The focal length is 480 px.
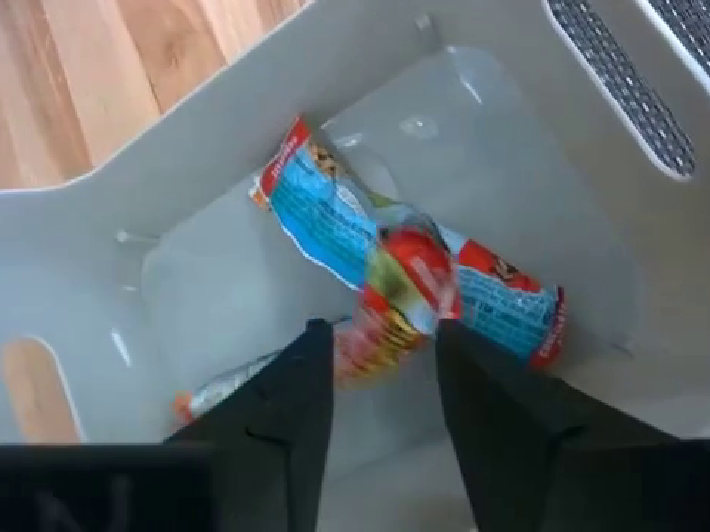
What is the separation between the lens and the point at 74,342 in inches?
6.77

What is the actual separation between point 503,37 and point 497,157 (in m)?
0.039

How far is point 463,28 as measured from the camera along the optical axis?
0.159 m

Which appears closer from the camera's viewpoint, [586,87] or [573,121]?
[586,87]

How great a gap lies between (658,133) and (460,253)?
78mm

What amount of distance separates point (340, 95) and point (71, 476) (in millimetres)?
166

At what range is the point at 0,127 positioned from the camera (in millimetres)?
262

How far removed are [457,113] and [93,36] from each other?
0.644 ft

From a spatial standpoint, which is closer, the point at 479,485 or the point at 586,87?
the point at 479,485

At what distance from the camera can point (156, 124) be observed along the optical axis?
0.154 meters

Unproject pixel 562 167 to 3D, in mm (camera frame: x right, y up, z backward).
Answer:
(70, 33, -163)

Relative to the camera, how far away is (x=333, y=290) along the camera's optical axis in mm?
184

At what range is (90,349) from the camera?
0.176m

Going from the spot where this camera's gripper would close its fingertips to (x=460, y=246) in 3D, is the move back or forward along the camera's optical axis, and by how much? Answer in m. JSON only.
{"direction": "forward", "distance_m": 0.043}

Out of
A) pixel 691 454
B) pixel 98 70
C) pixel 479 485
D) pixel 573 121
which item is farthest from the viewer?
pixel 98 70

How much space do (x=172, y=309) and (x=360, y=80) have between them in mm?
122

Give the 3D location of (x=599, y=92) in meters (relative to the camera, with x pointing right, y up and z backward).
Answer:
(0.059, 0.042, -0.116)

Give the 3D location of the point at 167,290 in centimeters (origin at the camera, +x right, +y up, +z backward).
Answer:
(-8.2, -1.1, -20.9)

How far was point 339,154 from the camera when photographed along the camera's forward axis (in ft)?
0.612

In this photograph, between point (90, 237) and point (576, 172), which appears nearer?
point (576, 172)

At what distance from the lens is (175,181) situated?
18.3cm

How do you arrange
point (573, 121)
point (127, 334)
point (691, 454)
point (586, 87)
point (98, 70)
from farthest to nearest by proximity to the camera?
point (98, 70), point (127, 334), point (573, 121), point (586, 87), point (691, 454)

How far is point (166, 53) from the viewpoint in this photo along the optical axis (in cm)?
22.8

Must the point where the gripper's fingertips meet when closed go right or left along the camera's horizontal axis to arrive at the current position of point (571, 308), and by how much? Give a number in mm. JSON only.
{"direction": "right", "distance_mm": 61}

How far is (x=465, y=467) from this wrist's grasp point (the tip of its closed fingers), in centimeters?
3.0

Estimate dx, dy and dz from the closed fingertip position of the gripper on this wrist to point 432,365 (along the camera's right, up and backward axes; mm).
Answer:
(18, -17, -60)

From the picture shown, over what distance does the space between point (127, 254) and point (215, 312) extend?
4.5cm
